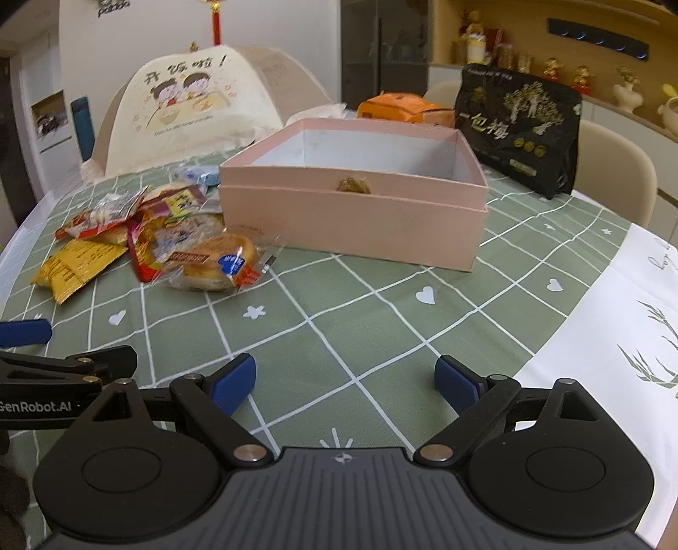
The photo places point (249, 342) at a depth of 17 centimetres.
Of point (162, 403) and point (518, 51), the one with the larger depth is point (518, 51).
The distance from the camera to point (445, 282) is 21 centimetres.
Looking through the camera, point (190, 211) is about 26 centimetres away.
The z-distance from the camera to point (400, 317) is 18 centimetres.
distance from point (190, 211) to point (518, 51) is roughly 153 centimetres
From the viewpoint of this photo, point (246, 117) is 49 centimetres away.
As the crow flies, point (249, 342) to point (162, 403) is 9 centimetres.
